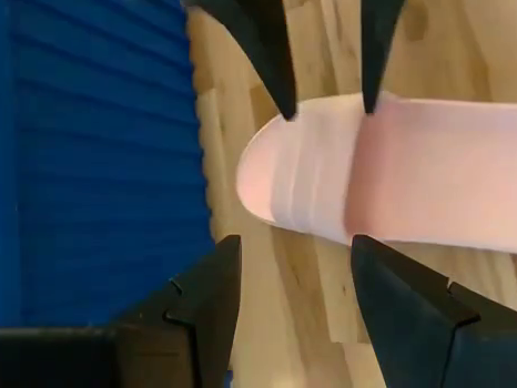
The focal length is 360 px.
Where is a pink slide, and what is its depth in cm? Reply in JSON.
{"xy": [488, 176], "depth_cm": 19.0}
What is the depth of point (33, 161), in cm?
22.4
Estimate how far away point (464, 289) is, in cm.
7.1
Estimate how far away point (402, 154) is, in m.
0.218
